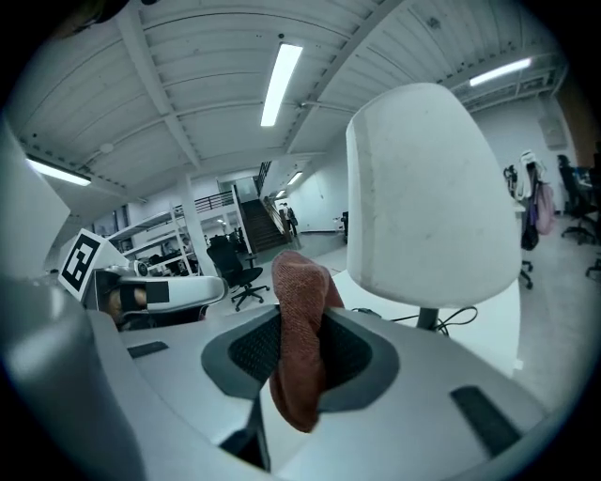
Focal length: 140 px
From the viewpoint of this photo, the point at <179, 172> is 223 centimeters away.
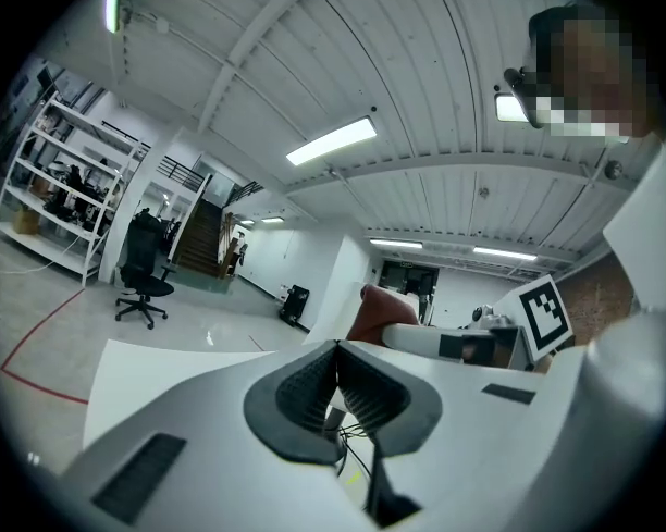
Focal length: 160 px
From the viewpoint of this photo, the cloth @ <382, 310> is 16 centimeters away.
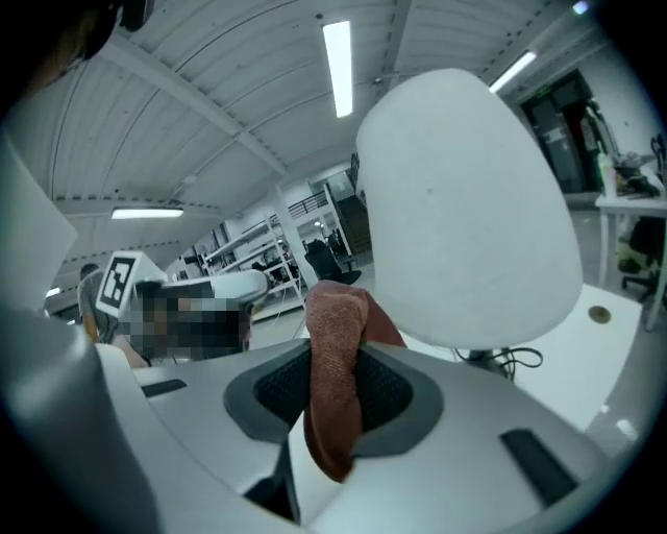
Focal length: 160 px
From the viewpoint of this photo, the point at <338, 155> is 280 centimeters away.
